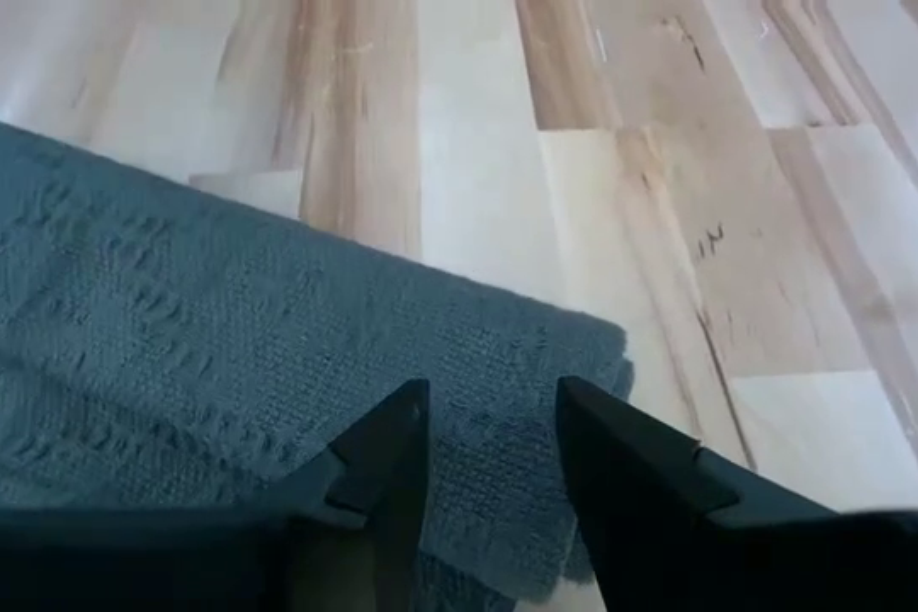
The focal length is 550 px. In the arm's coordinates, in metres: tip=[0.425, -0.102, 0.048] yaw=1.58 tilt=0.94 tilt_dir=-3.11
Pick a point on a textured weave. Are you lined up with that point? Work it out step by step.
Textured weave: at (80, 368)
Going straight down, the gripper lands at: (492, 480)
Offset right in the picture: about -0.100 m
Offset up in the picture: about 0.017 m
Picture right, in the arm's axes = (cos(yaw), sin(yaw)) = (cos(1.58), sin(1.58)) = (-0.009, 1.000)
Picture up, in the arm's axes = (-sin(yaw), cos(yaw)) = (-1.000, -0.009)
Move = offset right * picture right + offset up * picture up = -0.100 * (-0.009, 1.000) + 0.017 * (-1.000, -0.009) = (-0.016, -0.100) m
Target = tip + move = (0.425, -0.102) + (-0.016, -0.100) = (0.409, -0.202) m
Distance to move = sqrt((-0.016)^2 + (-0.100)^2) = 0.101 m
Lined up (within 0.02 m)? 0.101 >= 0.02, so no
